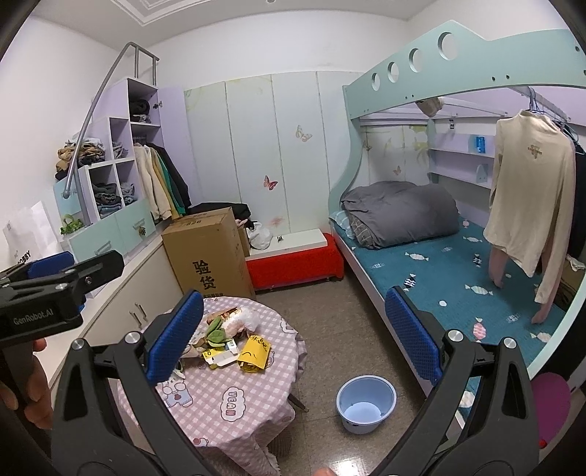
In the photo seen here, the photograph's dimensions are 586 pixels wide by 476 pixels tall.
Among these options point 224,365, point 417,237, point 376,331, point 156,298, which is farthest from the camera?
point 417,237

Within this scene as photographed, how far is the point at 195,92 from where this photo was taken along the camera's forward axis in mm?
1597

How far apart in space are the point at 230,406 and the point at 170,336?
476 millimetres

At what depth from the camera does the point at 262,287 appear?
6.069 feet

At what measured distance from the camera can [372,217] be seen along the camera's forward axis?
149.3 cm

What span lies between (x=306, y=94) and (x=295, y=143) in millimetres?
459

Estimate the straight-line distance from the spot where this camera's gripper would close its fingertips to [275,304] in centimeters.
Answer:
174.4

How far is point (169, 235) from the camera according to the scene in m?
1.250

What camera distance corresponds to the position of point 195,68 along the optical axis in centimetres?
152.6

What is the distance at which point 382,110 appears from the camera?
120.0 cm

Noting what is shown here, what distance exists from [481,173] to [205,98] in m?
2.357

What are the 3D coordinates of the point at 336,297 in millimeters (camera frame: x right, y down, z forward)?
(335, 576, 1734)

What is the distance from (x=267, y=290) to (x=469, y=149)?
83.19 inches

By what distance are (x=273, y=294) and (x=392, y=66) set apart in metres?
1.923

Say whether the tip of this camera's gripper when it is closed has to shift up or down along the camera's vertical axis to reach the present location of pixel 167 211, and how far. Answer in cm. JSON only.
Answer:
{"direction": "up", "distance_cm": 13.9}

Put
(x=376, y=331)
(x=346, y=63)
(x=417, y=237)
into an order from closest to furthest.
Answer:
(x=376, y=331), (x=417, y=237), (x=346, y=63)

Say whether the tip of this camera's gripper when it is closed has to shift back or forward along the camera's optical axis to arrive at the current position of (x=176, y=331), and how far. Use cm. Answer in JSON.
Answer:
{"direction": "back", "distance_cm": 5.5}

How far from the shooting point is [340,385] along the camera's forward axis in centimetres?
99.0

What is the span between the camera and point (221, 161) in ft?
6.022

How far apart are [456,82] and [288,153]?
149.0cm

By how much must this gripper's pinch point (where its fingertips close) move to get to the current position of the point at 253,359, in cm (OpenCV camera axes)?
(-9.8, 27.5, 32.8)

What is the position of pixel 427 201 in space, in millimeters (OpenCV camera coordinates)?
(973, -175, 1453)

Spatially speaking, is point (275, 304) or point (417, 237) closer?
point (417, 237)

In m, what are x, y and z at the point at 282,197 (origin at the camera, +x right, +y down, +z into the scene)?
(-0.110, -0.251, 2.002)

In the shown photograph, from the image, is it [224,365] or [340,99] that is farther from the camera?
[340,99]

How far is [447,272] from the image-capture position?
1.083m

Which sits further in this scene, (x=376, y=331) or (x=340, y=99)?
(x=340, y=99)
